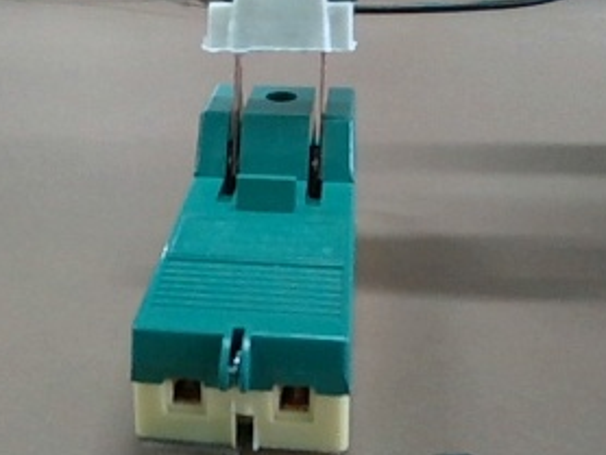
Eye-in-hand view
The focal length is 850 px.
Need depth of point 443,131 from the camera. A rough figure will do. It's 0.35 m away.
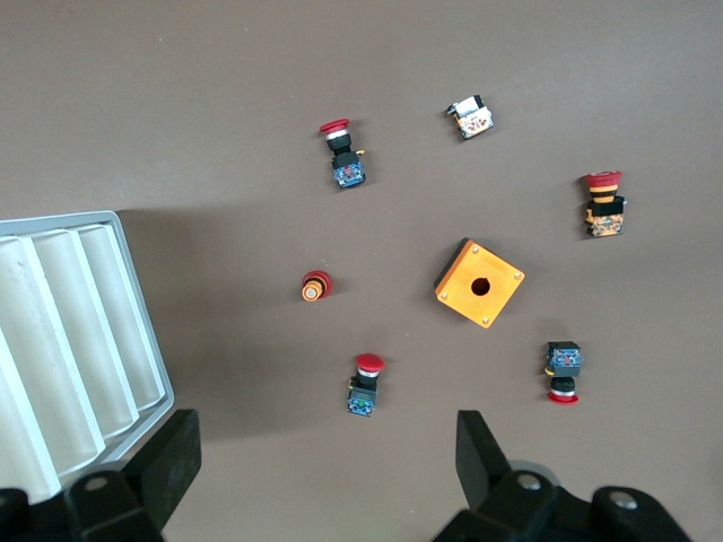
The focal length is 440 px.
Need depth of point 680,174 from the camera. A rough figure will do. It's 0.52 m away.
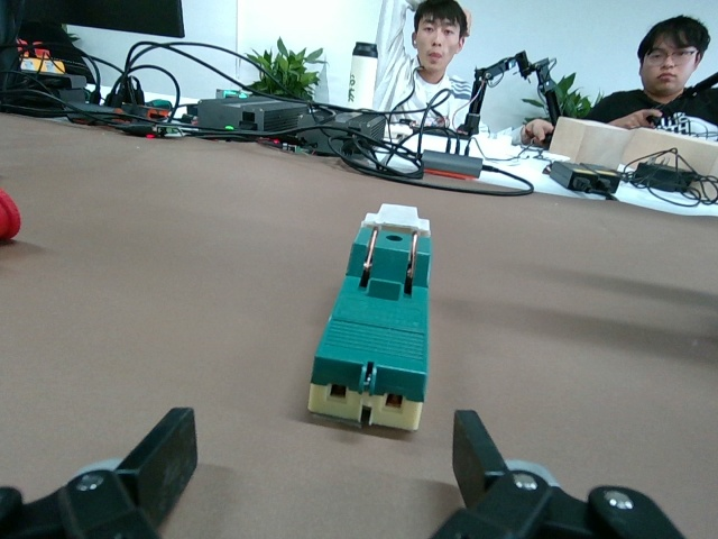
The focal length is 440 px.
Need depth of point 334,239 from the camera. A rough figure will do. It's 0.36 m away.
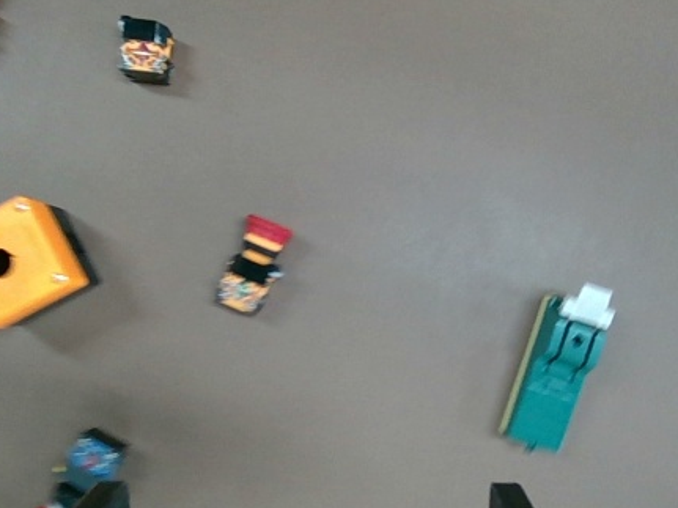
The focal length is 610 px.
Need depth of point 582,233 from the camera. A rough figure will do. It's 0.51 m away.
